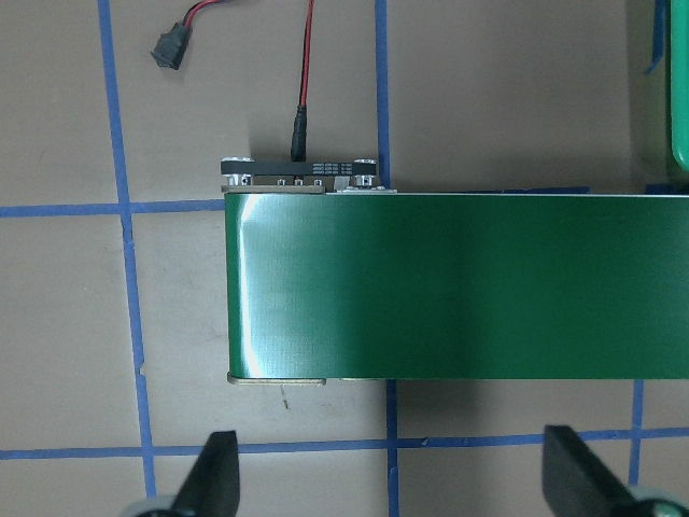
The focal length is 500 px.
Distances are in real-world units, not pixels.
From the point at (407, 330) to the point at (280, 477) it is 9 in.
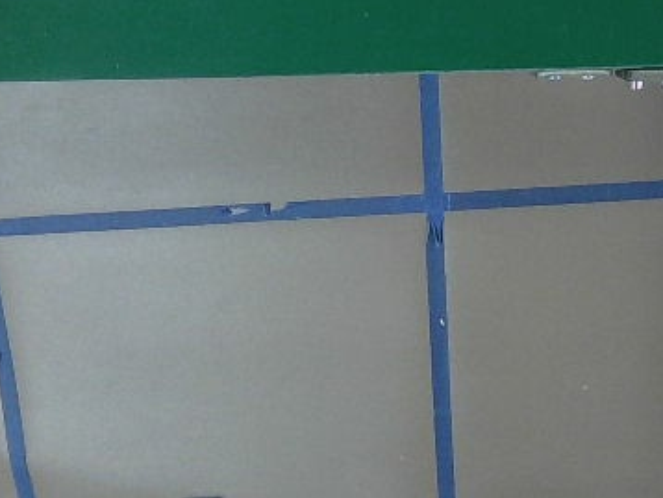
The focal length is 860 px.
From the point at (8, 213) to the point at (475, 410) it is 11 in.
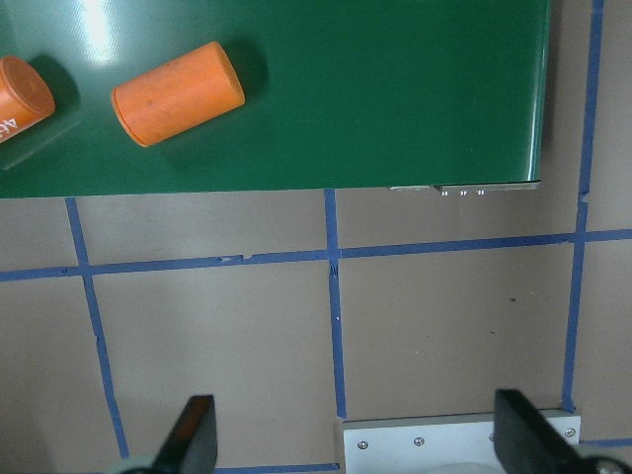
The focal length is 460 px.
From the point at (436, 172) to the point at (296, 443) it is 13 in.
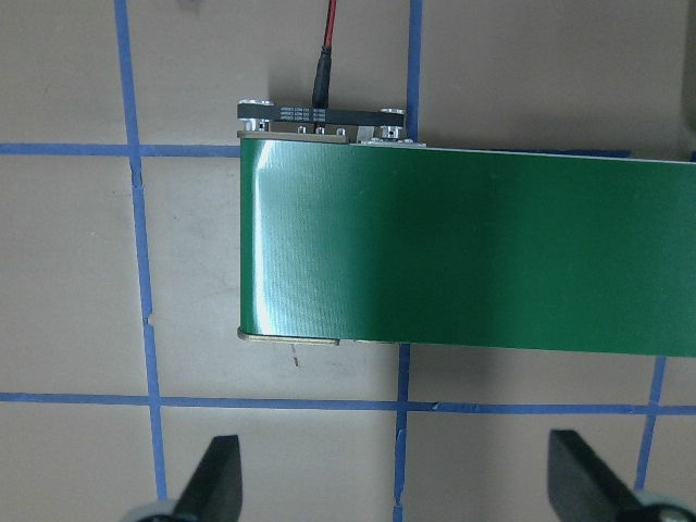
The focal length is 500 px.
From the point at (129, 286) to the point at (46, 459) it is 8 in.
